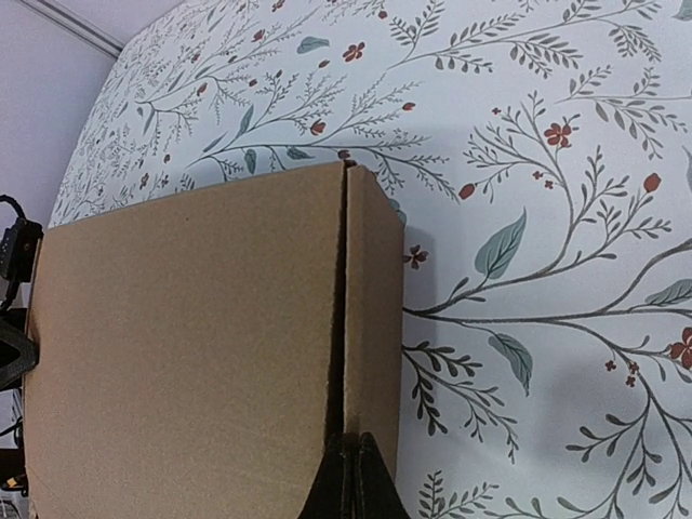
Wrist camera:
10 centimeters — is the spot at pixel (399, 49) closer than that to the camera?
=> No.
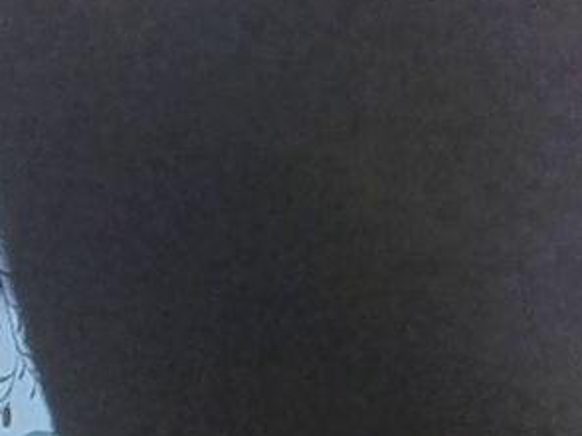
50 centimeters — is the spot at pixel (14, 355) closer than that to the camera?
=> Yes.
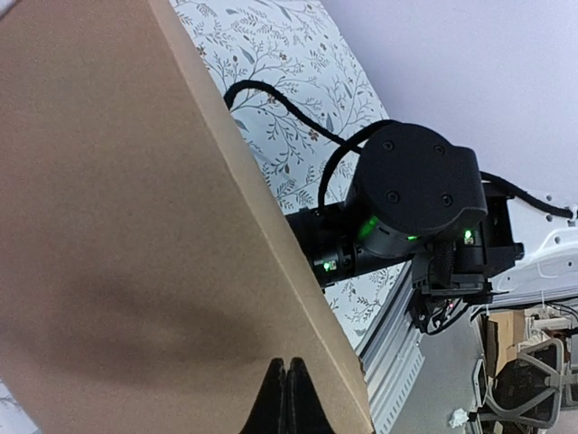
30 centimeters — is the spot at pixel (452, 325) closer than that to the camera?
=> No.
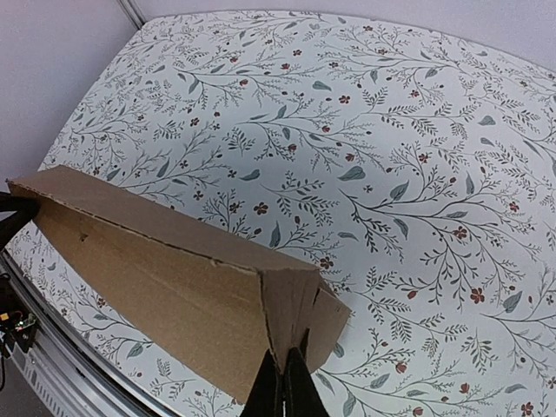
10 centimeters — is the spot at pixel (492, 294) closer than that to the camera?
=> No.
